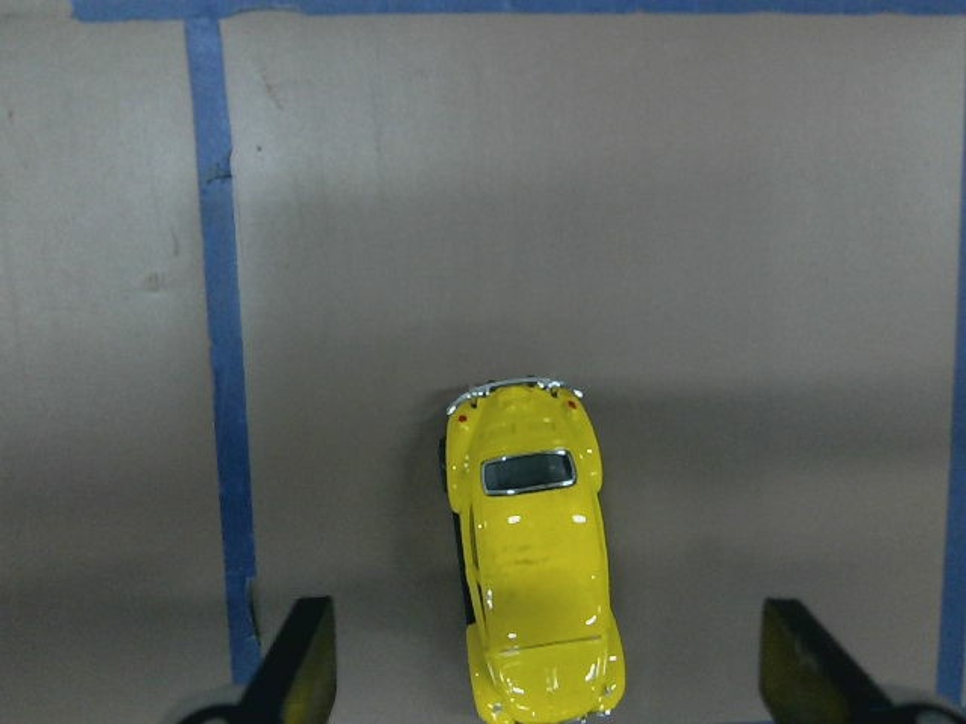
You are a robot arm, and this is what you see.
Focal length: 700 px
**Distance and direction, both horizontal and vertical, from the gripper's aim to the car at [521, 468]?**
Left by 0.1 in, then up by 1.0 in.

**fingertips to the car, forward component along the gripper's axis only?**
~1.4 in.

